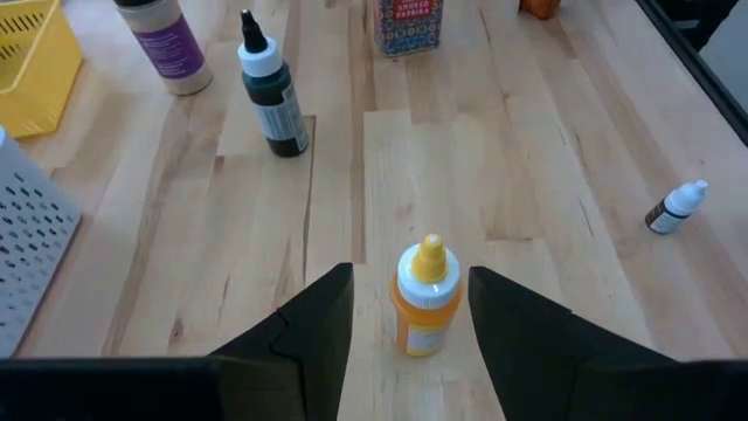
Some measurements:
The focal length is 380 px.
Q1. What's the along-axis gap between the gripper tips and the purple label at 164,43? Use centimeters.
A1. 26.6

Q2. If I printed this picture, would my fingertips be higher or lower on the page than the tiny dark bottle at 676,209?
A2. lower

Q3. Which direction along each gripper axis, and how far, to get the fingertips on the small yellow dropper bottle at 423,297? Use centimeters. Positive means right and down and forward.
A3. 0.9, 3.3, 4.3

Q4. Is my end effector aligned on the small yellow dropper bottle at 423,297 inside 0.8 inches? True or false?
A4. false

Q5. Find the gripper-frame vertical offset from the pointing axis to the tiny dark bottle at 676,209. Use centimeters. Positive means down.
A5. 2.8

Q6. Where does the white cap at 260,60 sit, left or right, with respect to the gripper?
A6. left

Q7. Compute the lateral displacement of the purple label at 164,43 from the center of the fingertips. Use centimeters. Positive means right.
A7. -20.0

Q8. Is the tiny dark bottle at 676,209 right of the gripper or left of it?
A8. right

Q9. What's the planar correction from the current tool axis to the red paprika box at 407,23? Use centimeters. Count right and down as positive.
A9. 1.8, -10.5

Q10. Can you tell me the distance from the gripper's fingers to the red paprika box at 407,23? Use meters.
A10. 0.336

